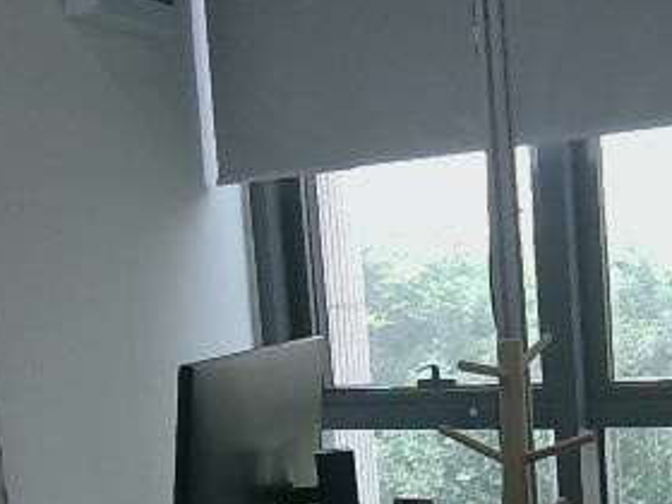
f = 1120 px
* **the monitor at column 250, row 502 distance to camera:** 107 centimetres
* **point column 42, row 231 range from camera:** 251 centimetres
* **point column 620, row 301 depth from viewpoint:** 282 centimetres
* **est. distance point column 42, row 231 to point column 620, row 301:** 140 centimetres
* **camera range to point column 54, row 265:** 254 centimetres
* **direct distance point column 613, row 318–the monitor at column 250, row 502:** 193 centimetres
